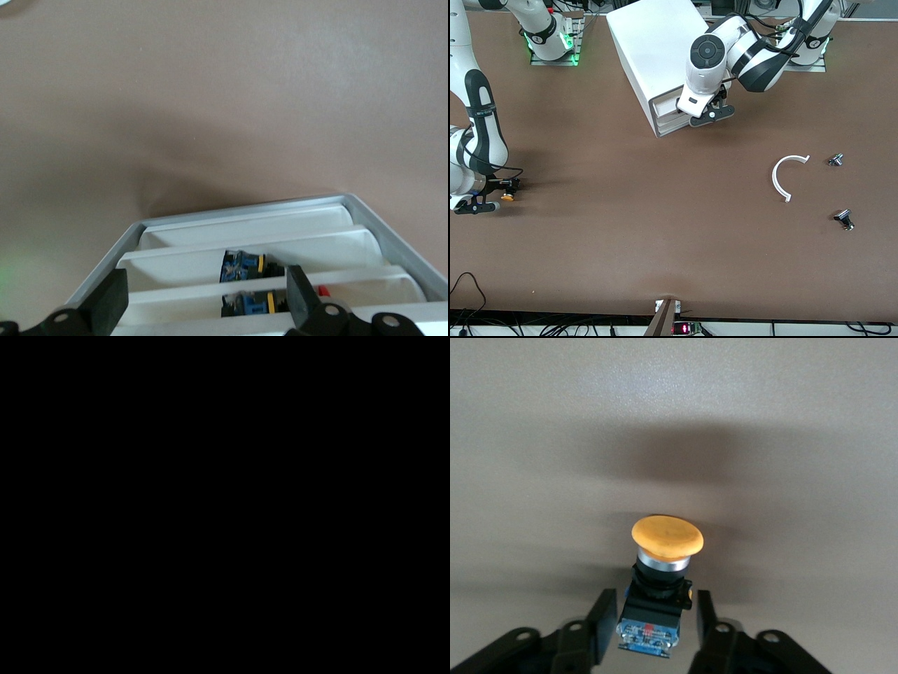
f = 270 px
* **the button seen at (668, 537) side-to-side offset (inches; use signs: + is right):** 0.3
